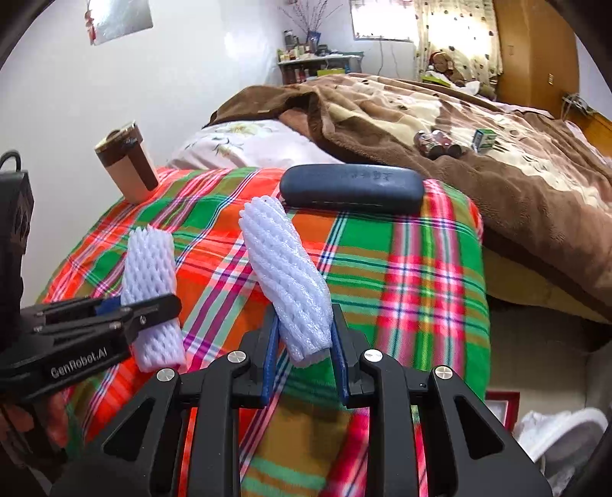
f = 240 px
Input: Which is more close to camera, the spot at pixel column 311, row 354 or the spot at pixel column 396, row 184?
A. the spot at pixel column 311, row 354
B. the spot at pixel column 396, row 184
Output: A.
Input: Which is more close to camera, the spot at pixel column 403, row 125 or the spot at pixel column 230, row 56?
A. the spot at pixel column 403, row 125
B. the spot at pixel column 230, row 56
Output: A.
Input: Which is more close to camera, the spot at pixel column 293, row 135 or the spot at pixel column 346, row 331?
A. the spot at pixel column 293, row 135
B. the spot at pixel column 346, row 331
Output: B.
